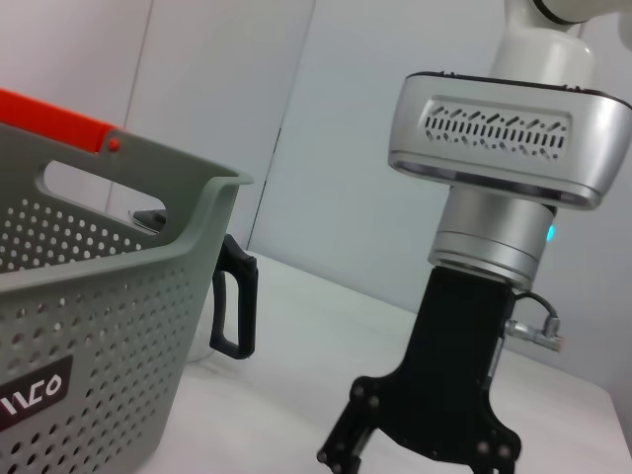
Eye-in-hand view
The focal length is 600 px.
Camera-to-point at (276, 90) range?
Depth: 36.0 inches.
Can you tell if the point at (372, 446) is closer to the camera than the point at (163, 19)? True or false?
True.
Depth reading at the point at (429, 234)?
It's 34.8 inches away.
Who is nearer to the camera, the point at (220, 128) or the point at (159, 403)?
The point at (159, 403) is closest.
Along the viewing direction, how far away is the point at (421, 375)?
I'd estimate 12.7 inches.
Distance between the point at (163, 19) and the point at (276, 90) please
About 11.7 inches.
